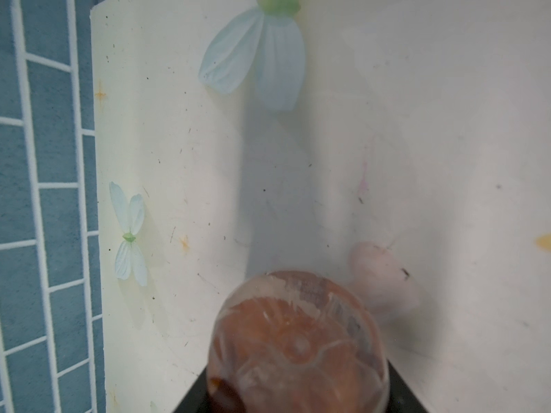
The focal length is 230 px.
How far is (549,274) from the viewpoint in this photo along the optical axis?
65 millimetres

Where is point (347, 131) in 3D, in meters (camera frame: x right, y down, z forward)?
(0.033, -0.031, 0.103)

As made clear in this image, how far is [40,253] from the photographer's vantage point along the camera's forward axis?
30.4 cm

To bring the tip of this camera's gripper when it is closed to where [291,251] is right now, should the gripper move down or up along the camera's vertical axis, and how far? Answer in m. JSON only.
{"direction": "up", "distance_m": 0.031}

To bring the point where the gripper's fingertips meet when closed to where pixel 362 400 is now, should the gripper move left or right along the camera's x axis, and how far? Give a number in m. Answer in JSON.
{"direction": "right", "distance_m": 0.017}

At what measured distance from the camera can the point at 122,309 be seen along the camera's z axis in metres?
0.291

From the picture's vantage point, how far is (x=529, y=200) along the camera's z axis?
0.067 metres

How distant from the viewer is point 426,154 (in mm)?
84

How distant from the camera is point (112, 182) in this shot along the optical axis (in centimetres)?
27.5

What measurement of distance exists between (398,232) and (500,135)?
44mm

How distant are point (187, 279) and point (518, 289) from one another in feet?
0.653

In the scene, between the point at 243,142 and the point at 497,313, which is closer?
the point at 497,313

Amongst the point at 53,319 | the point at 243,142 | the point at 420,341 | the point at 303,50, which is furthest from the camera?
the point at 53,319

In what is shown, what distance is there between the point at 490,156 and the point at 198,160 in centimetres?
16.2

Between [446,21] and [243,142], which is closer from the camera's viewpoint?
[446,21]

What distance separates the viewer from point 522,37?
6.7 cm

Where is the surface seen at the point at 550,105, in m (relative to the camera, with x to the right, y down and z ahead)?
(0.081, -0.028, 0.064)

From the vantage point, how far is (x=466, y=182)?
0.077m

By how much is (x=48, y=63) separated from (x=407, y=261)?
0.388m

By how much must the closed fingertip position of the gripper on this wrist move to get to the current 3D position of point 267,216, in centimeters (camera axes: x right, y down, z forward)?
(-1.1, -4.8, 4.4)

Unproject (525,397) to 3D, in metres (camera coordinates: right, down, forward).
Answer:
(0.085, 0.060, 0.069)

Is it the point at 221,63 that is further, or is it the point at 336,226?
the point at 221,63

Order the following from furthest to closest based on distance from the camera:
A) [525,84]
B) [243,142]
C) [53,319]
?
[53,319]
[243,142]
[525,84]

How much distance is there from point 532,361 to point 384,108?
97mm

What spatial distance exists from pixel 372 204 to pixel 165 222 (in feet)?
0.583

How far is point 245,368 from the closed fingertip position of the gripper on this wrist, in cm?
3.4

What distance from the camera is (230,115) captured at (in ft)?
0.488
